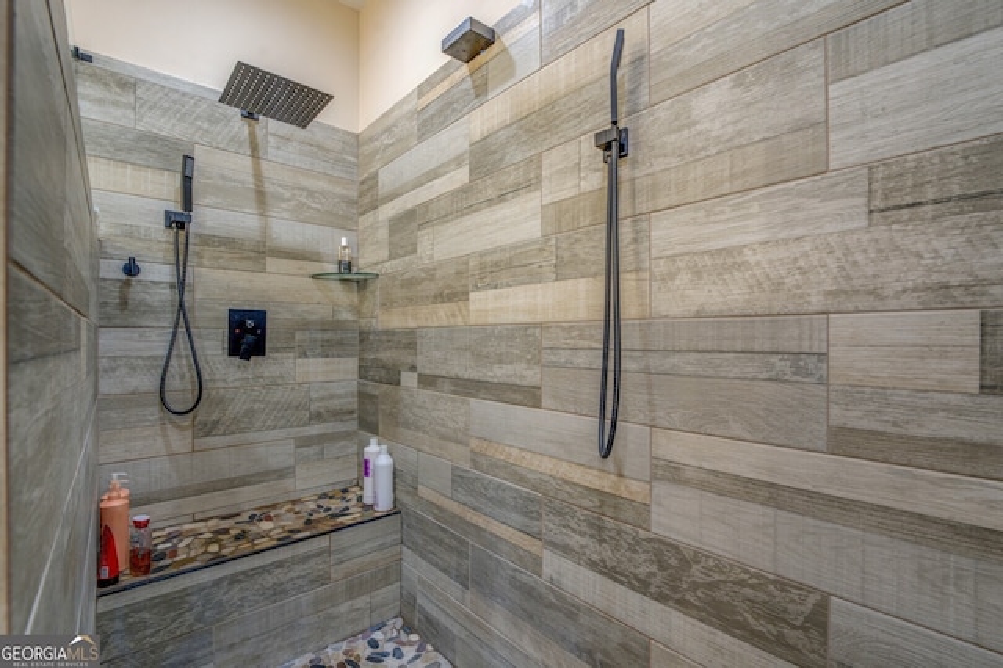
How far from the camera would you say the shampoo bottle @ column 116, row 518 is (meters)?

1.426 meters from the camera.

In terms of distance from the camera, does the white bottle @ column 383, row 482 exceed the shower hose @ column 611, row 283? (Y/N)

Y

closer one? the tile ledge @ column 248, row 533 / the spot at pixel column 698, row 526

The nearer one is the spot at pixel column 698, row 526.

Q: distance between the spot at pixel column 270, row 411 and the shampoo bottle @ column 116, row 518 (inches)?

Just about 21.3 inches.

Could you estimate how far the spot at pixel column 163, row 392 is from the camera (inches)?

About 66.3 inches from the camera.

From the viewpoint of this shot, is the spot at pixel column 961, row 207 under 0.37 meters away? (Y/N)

N

